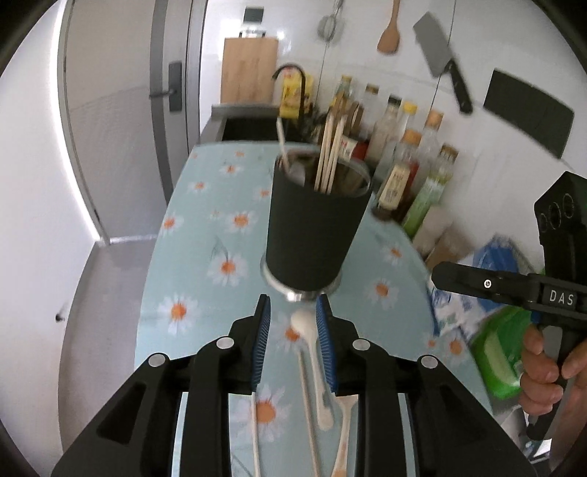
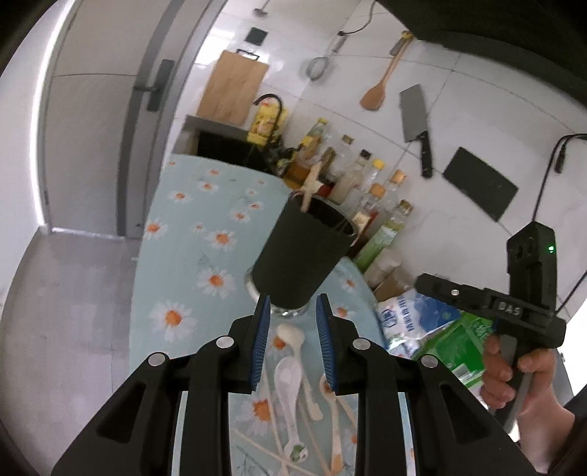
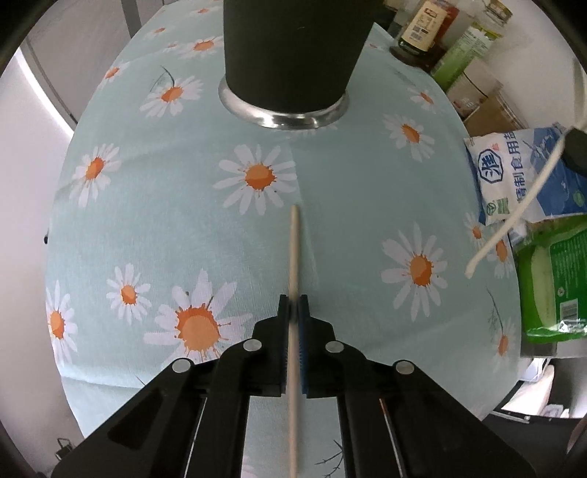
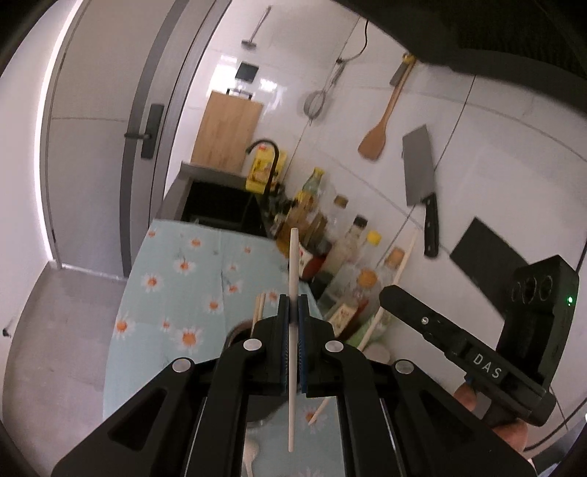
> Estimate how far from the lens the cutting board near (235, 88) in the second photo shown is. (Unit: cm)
Close to 88.9 centimeters.
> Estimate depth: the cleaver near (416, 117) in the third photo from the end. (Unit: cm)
46.9 centimeters.
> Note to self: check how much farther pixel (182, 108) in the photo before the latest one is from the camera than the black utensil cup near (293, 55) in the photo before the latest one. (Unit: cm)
Around 5.0 centimeters, I think.
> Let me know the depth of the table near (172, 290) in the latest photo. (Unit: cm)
It's about 43.5 centimeters away.
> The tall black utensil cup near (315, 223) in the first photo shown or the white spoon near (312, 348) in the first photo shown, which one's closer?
It looks like the tall black utensil cup is nearer.
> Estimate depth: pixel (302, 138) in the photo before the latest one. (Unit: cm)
The depth is 16.0 centimeters.
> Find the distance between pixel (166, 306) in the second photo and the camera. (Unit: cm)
Roughly 25.8 centimeters.
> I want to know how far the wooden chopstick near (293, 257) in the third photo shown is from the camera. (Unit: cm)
That's 13.6 centimeters.
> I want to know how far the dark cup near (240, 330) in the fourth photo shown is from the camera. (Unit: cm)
Maybe 25.2 centimeters.
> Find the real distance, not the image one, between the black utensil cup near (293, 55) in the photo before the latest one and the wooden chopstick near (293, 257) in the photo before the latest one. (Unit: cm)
12.8 centimeters or so.
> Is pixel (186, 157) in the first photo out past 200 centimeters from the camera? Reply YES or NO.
NO
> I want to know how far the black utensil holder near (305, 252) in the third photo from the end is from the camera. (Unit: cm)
About 28.2 centimeters.
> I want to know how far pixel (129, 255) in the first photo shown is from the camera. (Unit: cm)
133.3 centimeters.
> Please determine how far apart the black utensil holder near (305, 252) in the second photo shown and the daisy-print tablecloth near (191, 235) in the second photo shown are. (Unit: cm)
22.9 centimeters or so.
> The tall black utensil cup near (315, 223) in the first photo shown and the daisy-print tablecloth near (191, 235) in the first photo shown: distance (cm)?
The distance is about 24.0 centimeters.
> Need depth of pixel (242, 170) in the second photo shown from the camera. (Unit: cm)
I'd estimate 72.6 centimeters.
